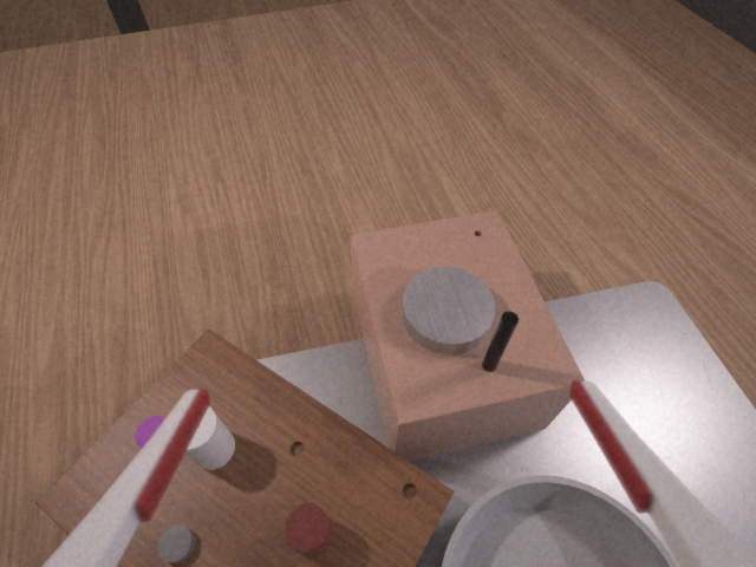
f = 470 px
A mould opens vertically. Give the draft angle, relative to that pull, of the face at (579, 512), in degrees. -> 28 deg.
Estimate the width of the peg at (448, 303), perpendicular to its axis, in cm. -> 5 cm.
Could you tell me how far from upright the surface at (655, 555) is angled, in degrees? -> 12 deg.
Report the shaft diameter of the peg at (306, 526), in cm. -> 2 cm.
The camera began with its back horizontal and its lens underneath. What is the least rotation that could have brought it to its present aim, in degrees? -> 36 deg.
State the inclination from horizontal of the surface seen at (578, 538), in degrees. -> 0 deg.
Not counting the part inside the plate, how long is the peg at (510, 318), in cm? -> 5 cm.
